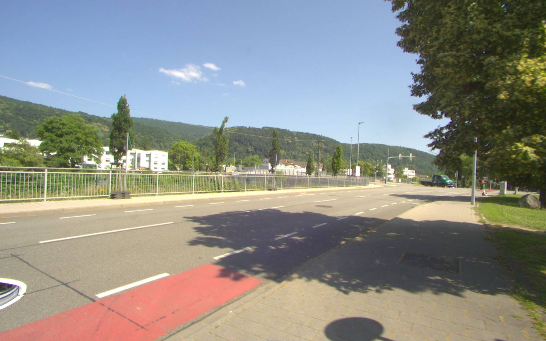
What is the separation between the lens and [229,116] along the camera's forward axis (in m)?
21.2

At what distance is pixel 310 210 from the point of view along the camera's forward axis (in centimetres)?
1200

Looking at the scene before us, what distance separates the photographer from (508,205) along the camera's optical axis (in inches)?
654

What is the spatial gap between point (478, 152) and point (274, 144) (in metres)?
22.8

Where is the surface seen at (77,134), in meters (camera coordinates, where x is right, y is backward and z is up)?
(-53.70, -76.60, 10.89)

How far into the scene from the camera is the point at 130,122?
15.2 m

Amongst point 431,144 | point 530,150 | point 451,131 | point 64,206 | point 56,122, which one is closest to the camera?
point 530,150

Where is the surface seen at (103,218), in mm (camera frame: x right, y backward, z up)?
(-4885, -8036, -1193)

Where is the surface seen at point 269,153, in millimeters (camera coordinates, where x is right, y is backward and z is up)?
(-363, -26588, 2023)

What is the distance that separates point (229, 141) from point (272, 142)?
19.3 ft

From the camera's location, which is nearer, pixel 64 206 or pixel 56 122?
pixel 64 206

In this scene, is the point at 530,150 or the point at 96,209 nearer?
the point at 530,150

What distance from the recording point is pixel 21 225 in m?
6.79

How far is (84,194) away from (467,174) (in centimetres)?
1418

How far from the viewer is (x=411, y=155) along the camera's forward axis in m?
58.1

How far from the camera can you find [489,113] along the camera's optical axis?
3.36m

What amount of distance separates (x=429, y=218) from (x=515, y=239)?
3559 millimetres

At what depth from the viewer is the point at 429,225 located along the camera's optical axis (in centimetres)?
870

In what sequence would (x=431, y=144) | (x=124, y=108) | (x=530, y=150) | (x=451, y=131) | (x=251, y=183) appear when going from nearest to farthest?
(x=530, y=150) < (x=431, y=144) < (x=451, y=131) < (x=124, y=108) < (x=251, y=183)

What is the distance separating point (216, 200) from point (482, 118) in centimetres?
1276

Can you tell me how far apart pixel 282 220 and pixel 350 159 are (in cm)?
5333

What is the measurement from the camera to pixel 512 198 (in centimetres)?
2237

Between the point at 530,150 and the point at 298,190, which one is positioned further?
the point at 298,190
